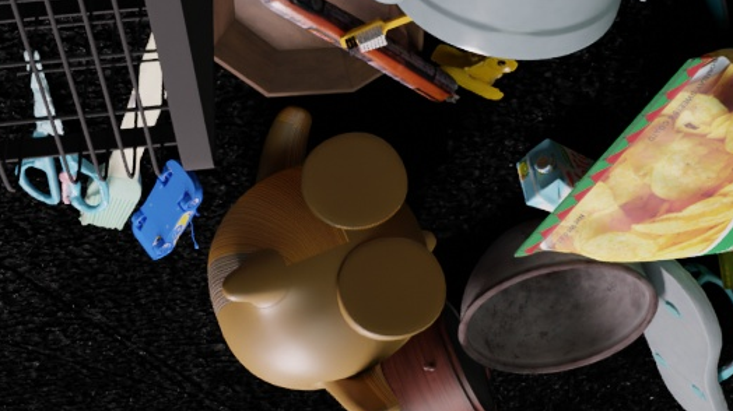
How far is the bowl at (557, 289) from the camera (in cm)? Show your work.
Edges: (460, 300), (658, 300)
Actual size across the view ~ 14.4 cm
Size in the image = 658 - 460 = 198 px
Focal length ~ 1280 px
Depth = focal length * actual size / size in the image = 1280 * 14.4 / 198 = 93.1 cm
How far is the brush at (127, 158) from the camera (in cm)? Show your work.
Edges: (154, 34), (82, 222)
Actual size across the view ~ 12.3 cm
Size in the image = sqrt((154 - 82)**2 + (222 - 34)**2) = 201 px
Depth = focal length * actual size / size in the image = 1280 * 12.3 / 201 = 78.3 cm
